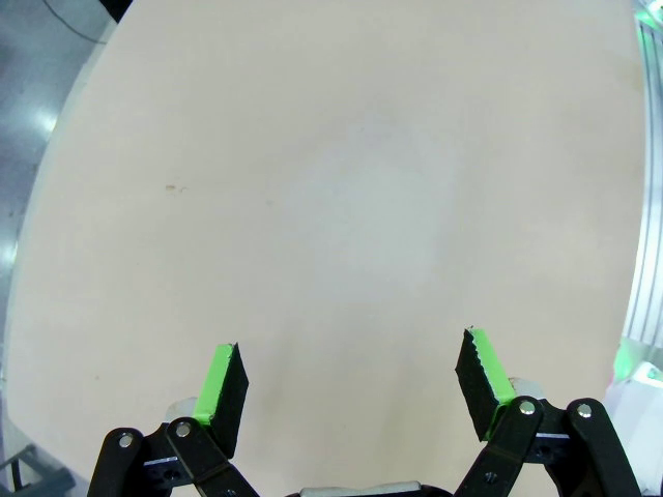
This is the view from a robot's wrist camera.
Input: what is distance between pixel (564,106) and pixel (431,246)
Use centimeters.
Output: About 19.8 cm
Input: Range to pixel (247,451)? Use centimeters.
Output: About 28.8 cm
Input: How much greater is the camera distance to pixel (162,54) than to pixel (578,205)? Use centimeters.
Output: About 4.6 cm
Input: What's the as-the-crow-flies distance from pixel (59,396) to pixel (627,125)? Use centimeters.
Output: About 66.2 cm
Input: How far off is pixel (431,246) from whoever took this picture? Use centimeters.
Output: About 29.1 cm
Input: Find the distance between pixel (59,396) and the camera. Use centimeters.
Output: About 30.7 cm
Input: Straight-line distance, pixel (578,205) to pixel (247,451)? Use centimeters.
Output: About 36.4 cm
